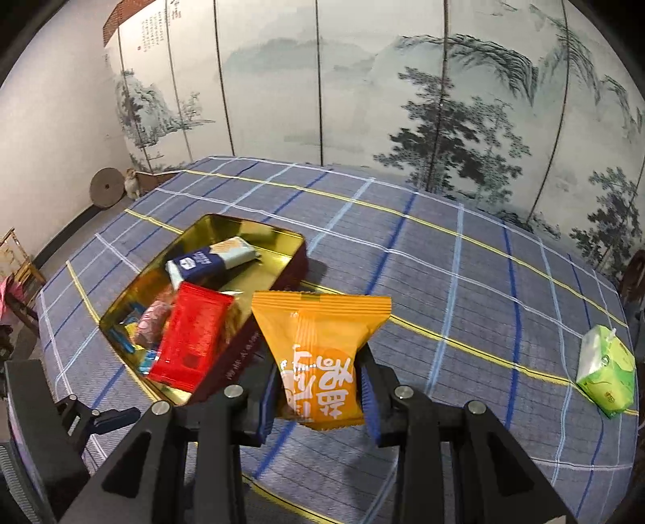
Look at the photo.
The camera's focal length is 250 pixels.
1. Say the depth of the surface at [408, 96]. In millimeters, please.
Estimated at 656 millimeters.
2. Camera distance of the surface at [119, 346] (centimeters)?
About 22.7 centimeters.
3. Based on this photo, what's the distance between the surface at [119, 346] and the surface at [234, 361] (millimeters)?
About 171 millimeters, straight-line.
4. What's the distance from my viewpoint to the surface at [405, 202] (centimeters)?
That's 44.3 centimeters.
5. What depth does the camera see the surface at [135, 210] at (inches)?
Estimated at 19.2 inches.
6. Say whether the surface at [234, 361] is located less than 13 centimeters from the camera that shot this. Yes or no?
No.
